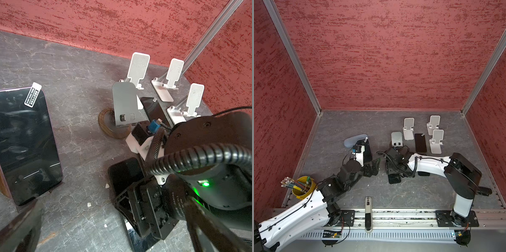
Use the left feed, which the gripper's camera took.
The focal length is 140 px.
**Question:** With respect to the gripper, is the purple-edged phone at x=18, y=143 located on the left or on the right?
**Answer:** Left, judging by the image.

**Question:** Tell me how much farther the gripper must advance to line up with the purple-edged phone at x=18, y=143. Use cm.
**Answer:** Still 9.3cm.

